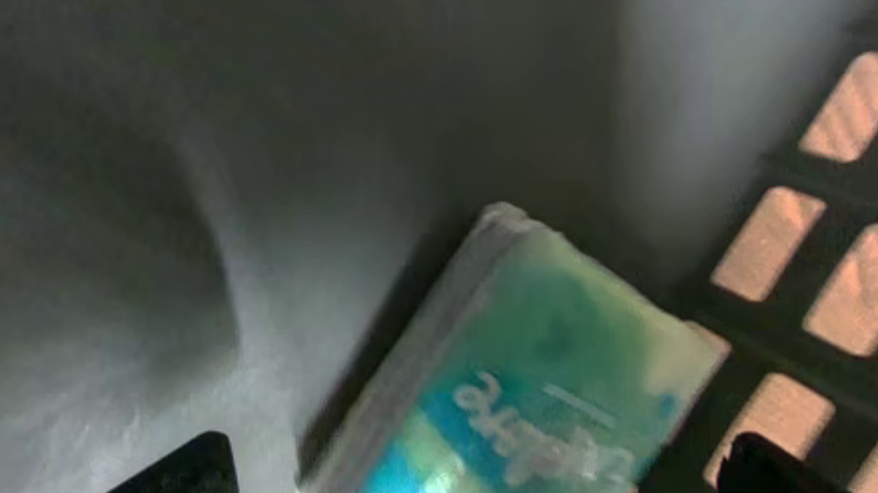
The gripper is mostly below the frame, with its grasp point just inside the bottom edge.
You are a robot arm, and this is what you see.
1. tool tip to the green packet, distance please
Around 2.2 cm.
